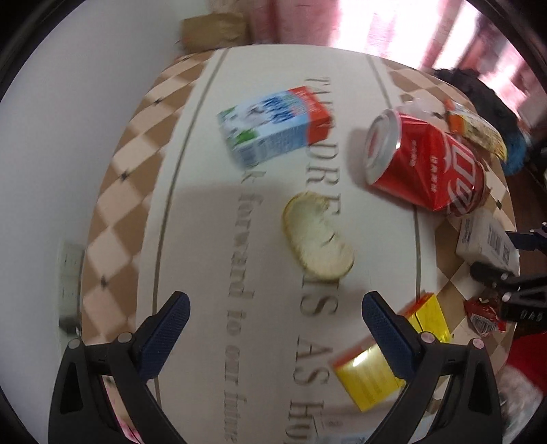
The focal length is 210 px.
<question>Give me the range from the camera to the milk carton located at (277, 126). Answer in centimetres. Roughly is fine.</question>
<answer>It's about 15 cm away.</answer>
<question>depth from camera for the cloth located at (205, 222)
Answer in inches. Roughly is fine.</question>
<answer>About 6 in from the camera.</answer>
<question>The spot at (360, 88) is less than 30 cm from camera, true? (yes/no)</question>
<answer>Yes</answer>
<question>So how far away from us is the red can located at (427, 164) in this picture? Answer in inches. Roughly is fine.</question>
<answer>About 5 in.</answer>
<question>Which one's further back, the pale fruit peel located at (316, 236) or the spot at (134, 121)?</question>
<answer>I'd go with the spot at (134, 121).</answer>
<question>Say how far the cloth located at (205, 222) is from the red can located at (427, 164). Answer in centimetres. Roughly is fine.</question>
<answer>The distance is about 18 cm.</answer>
